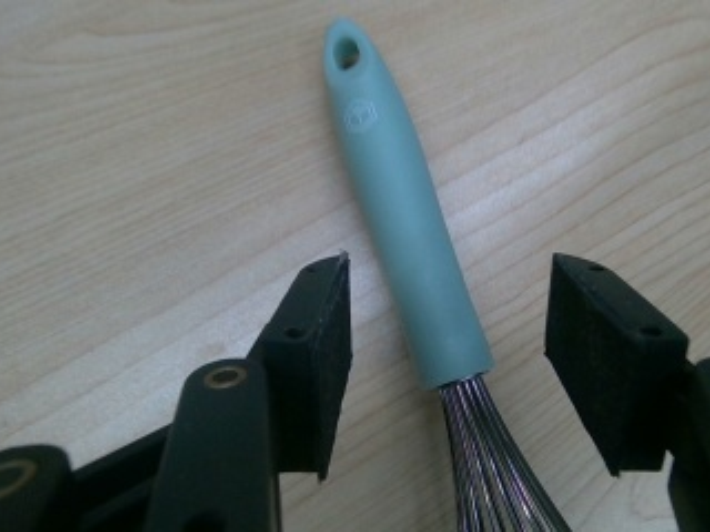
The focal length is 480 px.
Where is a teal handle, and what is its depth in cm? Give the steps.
Pixel: (384, 156)
Endpoints: (363, 212), (433, 189)
Size in pixels = √((433 − 363)² + (212 − 189)²) = 74 px
True size ≈ 2.2 cm
Depth = focal length × true size ÷ size in pixels = 480 × 2.2 ÷ 74 = 14.3 cm
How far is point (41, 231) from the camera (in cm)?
15.7
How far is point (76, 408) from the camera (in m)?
0.15
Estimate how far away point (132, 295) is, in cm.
15.5
